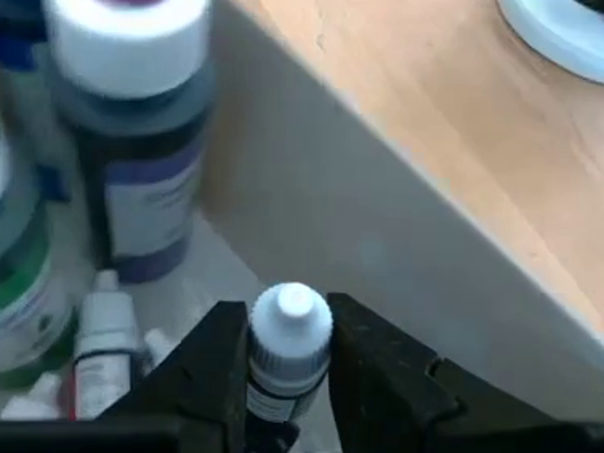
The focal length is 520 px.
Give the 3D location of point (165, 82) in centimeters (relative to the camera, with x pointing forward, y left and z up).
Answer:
(9.5, 2.6, 2.7)

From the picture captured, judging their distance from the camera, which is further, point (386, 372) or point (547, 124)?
point (547, 124)

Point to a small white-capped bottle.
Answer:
[287,354]

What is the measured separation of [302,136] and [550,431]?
90 mm

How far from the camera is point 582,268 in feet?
0.684

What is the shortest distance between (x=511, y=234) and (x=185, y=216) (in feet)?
0.426

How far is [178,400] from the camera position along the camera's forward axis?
0.061 m

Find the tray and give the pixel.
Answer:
[362,189]

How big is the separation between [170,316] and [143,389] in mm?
96

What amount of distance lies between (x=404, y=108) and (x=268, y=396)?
160mm

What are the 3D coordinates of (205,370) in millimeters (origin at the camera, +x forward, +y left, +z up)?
(69, 13, -20)

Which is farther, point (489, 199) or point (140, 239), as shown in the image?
point (489, 199)

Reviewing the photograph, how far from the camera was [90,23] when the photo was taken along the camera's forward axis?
0.272 feet

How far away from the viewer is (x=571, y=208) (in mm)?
222

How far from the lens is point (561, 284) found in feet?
0.664

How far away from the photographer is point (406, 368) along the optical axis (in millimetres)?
74

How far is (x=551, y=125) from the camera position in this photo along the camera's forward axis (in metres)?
0.244

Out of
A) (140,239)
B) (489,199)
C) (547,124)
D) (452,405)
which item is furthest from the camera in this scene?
(547,124)

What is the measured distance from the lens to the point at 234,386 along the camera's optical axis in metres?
0.069
